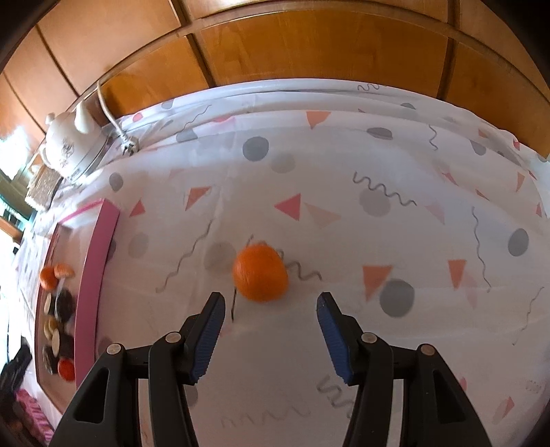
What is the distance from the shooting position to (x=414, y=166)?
0.165 m

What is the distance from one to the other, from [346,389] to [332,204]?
0.502 ft

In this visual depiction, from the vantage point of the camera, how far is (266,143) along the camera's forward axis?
217mm

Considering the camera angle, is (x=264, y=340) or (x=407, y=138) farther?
(x=407, y=138)

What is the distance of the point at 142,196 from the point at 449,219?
34.9 centimetres

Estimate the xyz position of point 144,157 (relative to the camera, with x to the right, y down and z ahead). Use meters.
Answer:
(-0.174, -0.113, 0.239)

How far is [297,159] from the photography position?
0.686 feet

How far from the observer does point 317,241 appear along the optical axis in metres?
0.170

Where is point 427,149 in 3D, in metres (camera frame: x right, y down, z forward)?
(0.171, -0.099, 0.168)

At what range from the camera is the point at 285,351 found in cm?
13.7

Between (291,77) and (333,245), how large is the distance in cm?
27.2

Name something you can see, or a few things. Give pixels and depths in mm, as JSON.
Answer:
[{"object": "loose orange", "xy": [260, 273], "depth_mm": 132}, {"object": "tray", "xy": [93, 275], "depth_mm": 173}]

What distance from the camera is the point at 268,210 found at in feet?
0.628

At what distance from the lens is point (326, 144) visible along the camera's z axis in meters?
0.202

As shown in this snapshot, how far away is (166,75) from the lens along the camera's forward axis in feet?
0.864

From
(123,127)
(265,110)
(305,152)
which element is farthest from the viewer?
(123,127)

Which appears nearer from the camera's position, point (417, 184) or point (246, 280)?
point (246, 280)

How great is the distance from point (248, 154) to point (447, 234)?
22.4 cm
